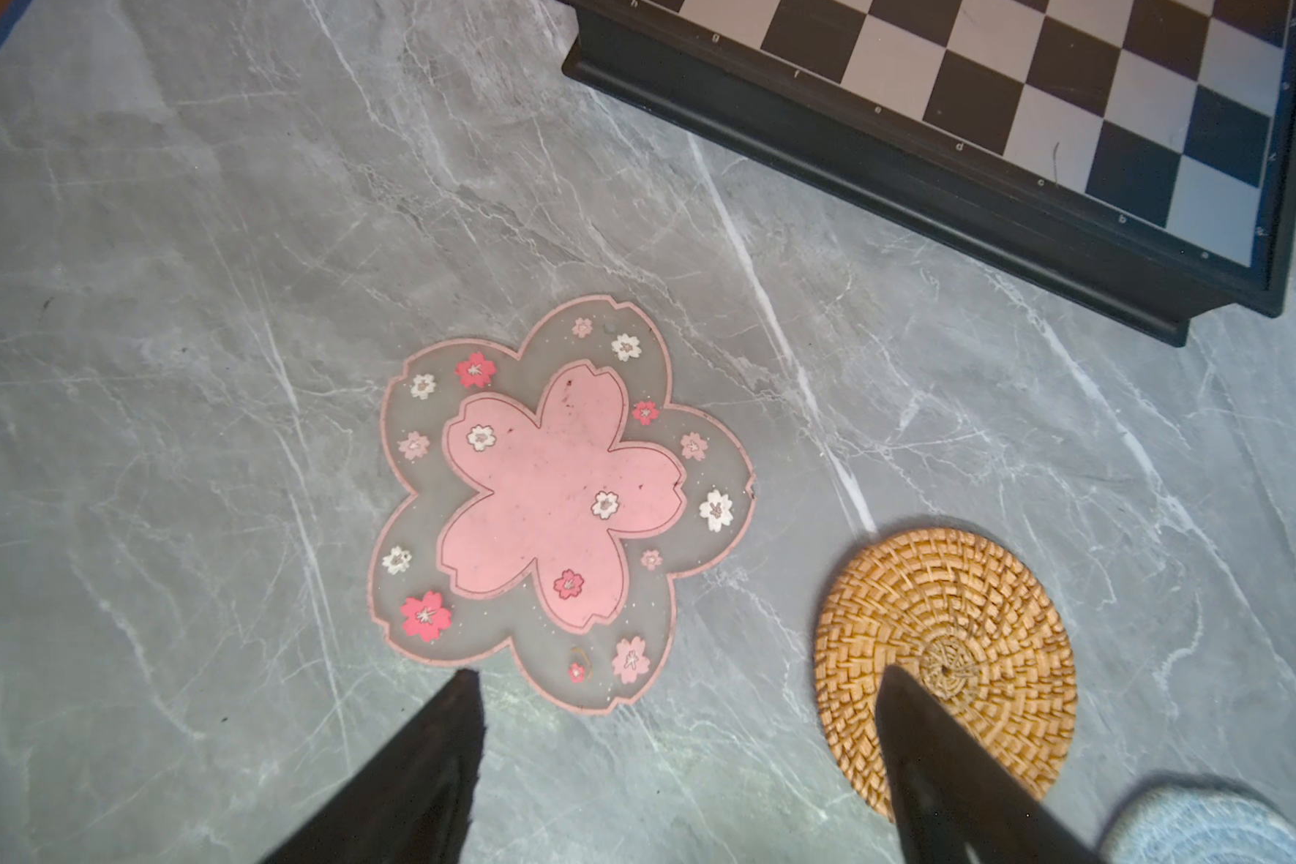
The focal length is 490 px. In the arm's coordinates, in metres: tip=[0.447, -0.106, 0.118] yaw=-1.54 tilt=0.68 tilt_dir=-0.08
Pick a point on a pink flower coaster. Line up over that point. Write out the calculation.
Pink flower coaster: pixel (560, 494)
Spot straight below the gripper: (653, 613)
Offset right in the image: about -0.038 m
Offset up in the image: about 0.043 m
Image right, in the arm's axes = (cos(yaw), sin(yaw)) = (cos(-1.54), sin(-1.54)) = (0.031, -1.000)
Image up, in the arm's axes = (-sin(yaw), cos(yaw)) = (1.000, 0.031)
Move = offset right * image right + offset up * image up = -0.038 * (0.031, -1.000) + 0.043 * (1.000, 0.031) = (0.042, 0.039) m
Target = tip + move = (0.447, -0.106) + (0.042, 0.039) = (0.489, -0.067) m
Length of the move = sqrt(0.042^2 + 0.039^2) = 0.057 m
Already lined up (within 0.02 m)? 0.057 >= 0.02, so no
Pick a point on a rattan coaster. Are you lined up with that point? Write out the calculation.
Rattan coaster: pixel (977, 617)
Spot straight below the gripper: (653, 613)
Offset right in the image: about 0.131 m
Offset up in the image: about -0.004 m
Image right, in the arm's axes = (cos(yaw), sin(yaw)) = (cos(-1.54), sin(-1.54)) = (0.031, -1.000)
Image up, in the arm's axes = (-sin(yaw), cos(yaw)) = (1.000, 0.031)
Move = offset right * image right + offset up * image up = 0.131 * (0.031, -1.000) + (-0.004) * (1.000, 0.031) = (0.000, -0.131) m
Target = tip + move = (0.447, -0.106) + (0.000, -0.131) = (0.447, -0.237) m
Length of the move = sqrt(0.000^2 + (-0.131)^2) = 0.131 m
Lined up (within 0.02 m)? 0.131 >= 0.02, so no
